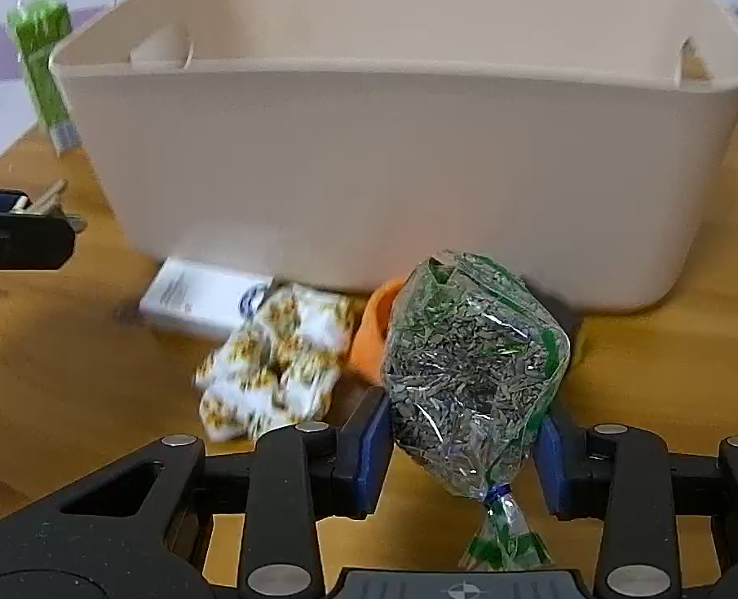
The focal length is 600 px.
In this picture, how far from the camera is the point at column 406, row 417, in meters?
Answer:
Approx. 0.129 meters
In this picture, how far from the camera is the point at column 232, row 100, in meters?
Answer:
Approx. 0.201 meters
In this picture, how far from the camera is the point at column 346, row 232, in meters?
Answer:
Approx. 0.236 meters
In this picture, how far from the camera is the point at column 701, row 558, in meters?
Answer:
Approx. 0.171 meters
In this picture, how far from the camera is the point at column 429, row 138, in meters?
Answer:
Approx. 0.193 meters
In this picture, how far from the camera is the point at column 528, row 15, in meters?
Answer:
Approx. 0.336 meters
